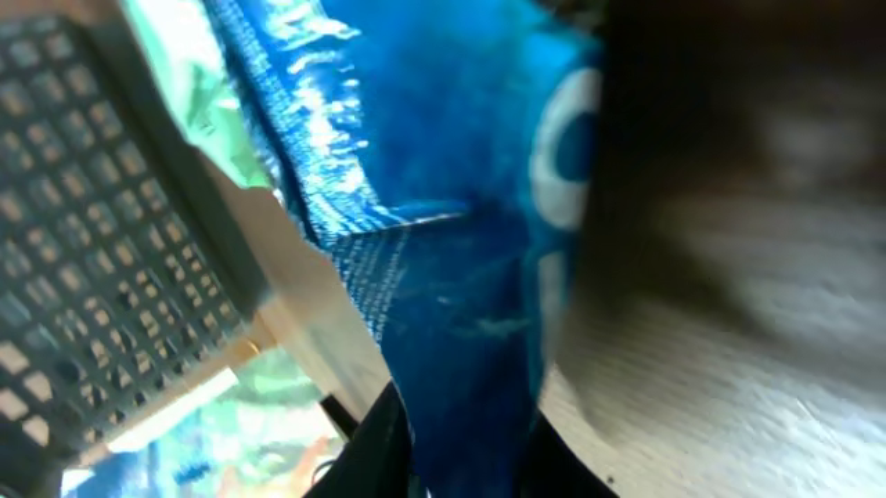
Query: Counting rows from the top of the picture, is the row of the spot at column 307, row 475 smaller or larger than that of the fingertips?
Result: Larger
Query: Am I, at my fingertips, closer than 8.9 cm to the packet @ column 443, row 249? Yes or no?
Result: Yes
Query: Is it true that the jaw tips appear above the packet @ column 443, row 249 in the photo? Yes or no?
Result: No
